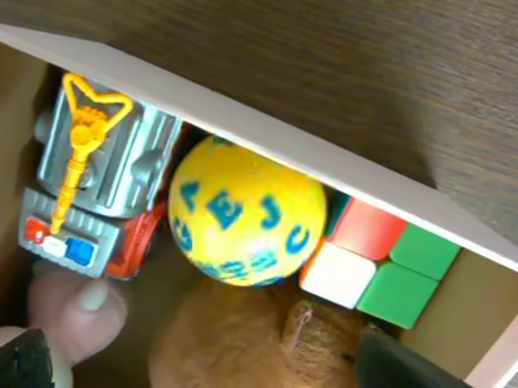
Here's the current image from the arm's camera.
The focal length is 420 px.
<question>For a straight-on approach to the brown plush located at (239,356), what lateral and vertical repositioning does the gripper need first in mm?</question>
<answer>12 to the right, 60 down</answer>
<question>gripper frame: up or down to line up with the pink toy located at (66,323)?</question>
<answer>down</answer>
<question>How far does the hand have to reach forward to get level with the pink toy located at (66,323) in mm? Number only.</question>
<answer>82</answer>
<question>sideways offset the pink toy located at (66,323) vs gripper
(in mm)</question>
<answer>68 to the left</answer>
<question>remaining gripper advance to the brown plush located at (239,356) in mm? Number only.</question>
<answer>58</answer>
